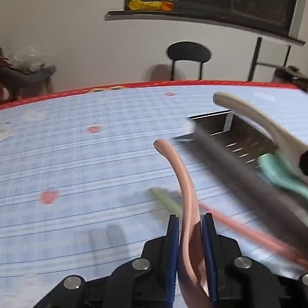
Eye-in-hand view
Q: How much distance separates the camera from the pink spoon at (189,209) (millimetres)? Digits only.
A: 120
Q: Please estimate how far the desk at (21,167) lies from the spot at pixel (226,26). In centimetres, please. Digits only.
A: 142.3
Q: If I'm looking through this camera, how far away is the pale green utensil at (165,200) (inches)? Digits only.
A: 9.9
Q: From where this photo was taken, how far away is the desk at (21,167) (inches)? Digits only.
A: 11.6
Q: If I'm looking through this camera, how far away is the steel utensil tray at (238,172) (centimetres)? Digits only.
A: 26.9
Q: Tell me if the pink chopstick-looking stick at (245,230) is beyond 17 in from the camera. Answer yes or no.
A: no
